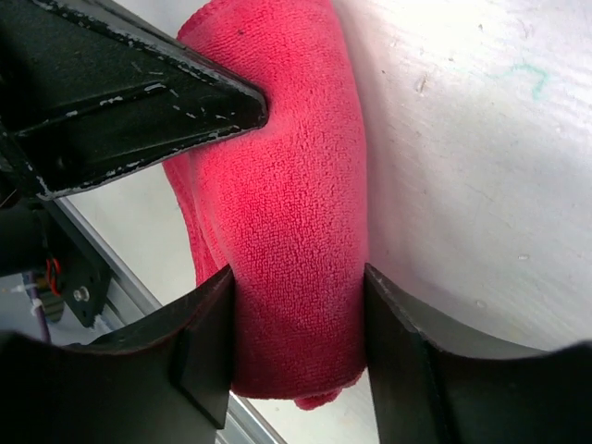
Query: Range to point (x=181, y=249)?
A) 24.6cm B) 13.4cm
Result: A) 24.6cm
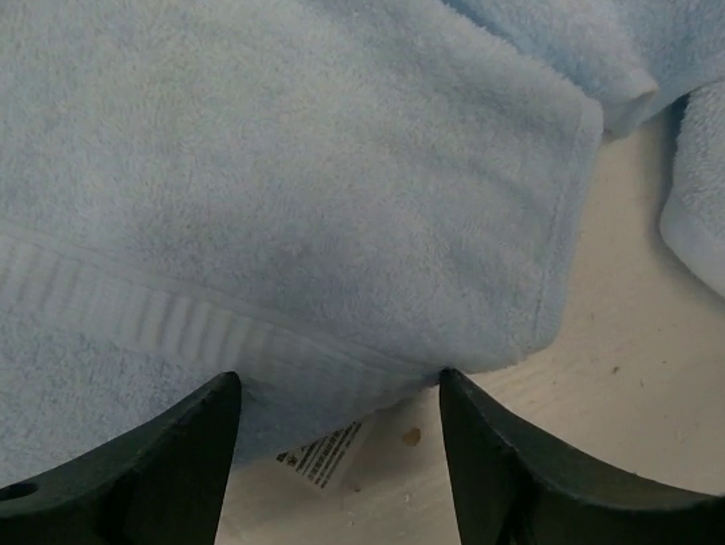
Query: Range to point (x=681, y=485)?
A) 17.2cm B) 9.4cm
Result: A) 17.2cm
